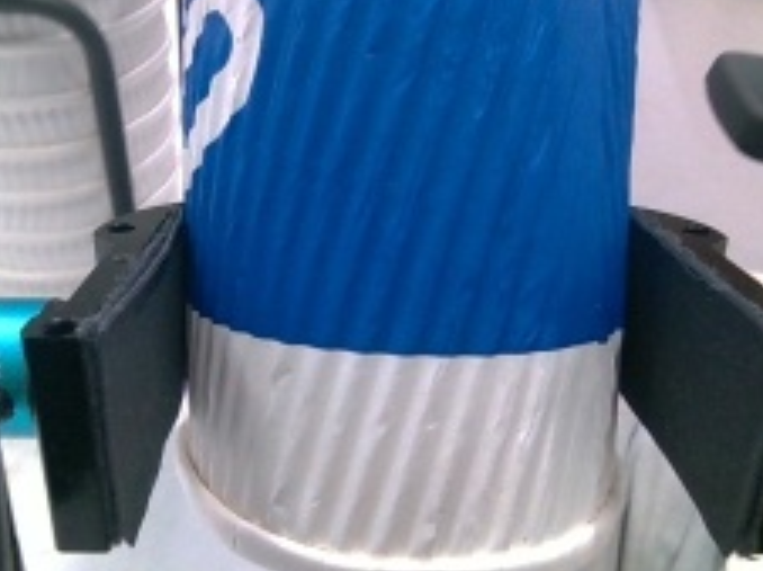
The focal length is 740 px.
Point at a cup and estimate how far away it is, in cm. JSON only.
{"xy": [413, 184], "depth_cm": 6.7}
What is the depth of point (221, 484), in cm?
7.9
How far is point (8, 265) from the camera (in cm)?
21.2
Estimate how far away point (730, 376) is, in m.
0.07
